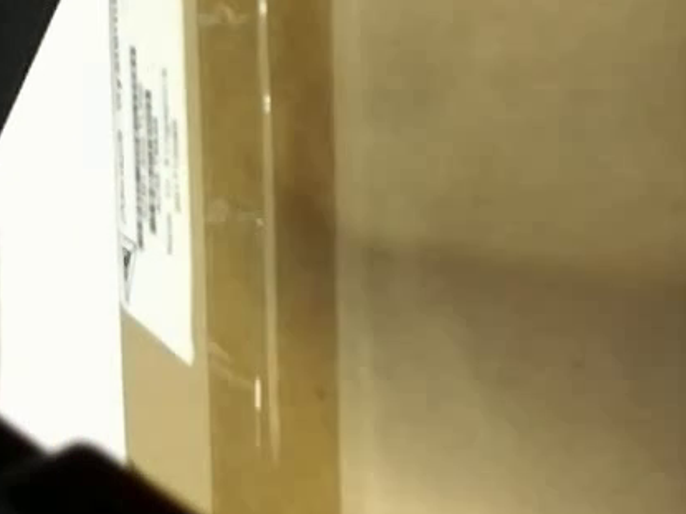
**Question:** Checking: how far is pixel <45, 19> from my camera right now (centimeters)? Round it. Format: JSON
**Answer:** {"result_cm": 157}

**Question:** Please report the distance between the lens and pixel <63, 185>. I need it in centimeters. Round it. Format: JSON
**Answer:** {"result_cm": 34}

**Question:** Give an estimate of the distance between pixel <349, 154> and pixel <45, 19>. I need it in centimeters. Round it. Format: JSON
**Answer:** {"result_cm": 150}

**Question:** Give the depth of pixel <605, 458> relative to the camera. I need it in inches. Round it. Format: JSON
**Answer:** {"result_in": 6}

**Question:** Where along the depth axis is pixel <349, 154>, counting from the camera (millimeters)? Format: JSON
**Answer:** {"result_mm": 157}

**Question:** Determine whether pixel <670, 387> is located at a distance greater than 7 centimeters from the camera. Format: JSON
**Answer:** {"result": true}

